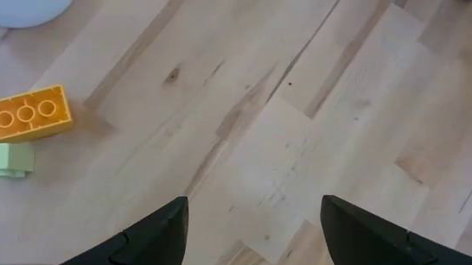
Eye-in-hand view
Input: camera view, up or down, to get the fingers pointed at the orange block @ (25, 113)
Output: Shift up, then it points at the orange block @ (25, 113).
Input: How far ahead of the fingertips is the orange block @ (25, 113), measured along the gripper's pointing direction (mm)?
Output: 124 mm forward.
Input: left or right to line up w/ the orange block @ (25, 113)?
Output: Left, no doubt.
